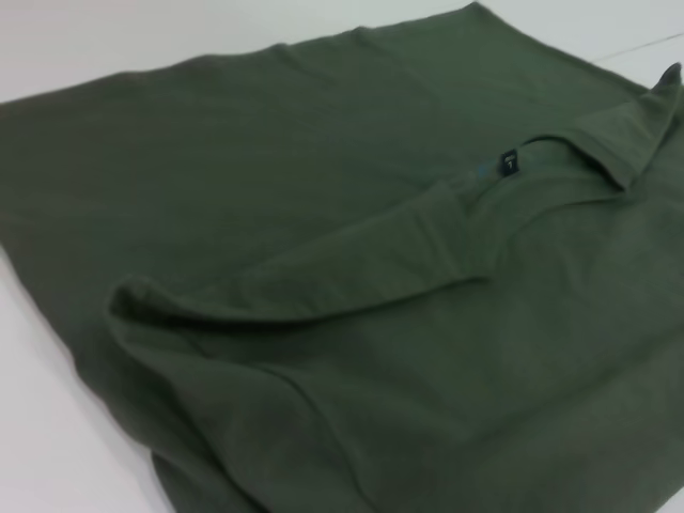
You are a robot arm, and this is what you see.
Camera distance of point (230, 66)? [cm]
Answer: 50.9 cm
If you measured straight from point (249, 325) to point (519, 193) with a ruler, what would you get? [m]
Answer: 0.209 m
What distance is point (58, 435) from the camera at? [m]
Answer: 0.257 m
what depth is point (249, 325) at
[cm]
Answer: 30.7 cm
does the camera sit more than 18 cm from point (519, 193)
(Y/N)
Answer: Y
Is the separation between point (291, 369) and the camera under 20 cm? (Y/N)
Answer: N
